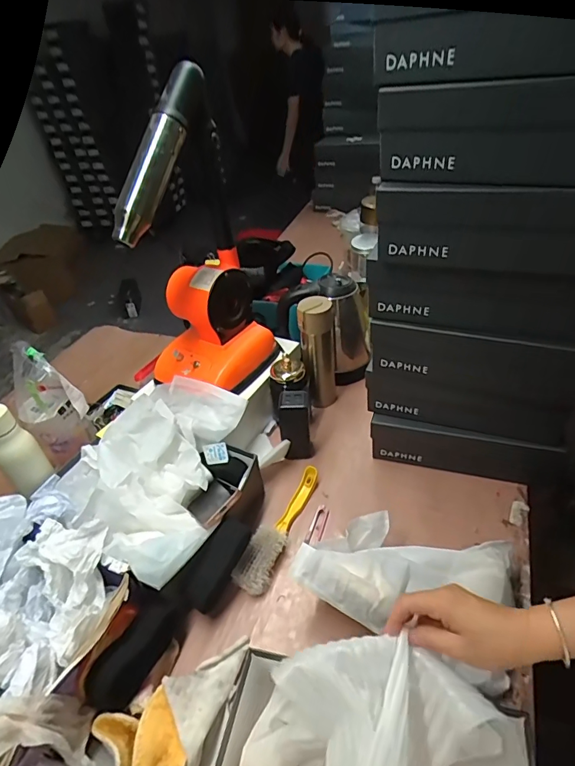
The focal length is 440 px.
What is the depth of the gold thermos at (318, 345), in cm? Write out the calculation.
Opposite edges: (314, 296), (318, 408)
True size across the line of sight ≈ 22.8 cm
Size in the image = √((318 - 314)² + (408 - 296)²) = 112 px
Depth = focal length · true size / size in the image = 440 · 22.8 / 112 = 89.6 cm
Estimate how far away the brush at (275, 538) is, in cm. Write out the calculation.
Opposite edges: (308, 465), (245, 592)
True size across the line of sight ≈ 23.3 cm
Size in the image = √((308 - 245)² + (592 - 465)²) = 142 px
Depth = focal length · true size / size in the image = 440 · 23.3 / 142 = 72.2 cm
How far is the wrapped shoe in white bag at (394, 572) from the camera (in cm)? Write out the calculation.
Opposite edges: (293, 562), (510, 681)
True size across the line of sight ≈ 33.8 cm
Size in the image = √((510 - 293)² + (681 - 562)²) = 247 px
Depth = focal length · true size / size in the image = 440 · 33.8 / 247 = 60.2 cm
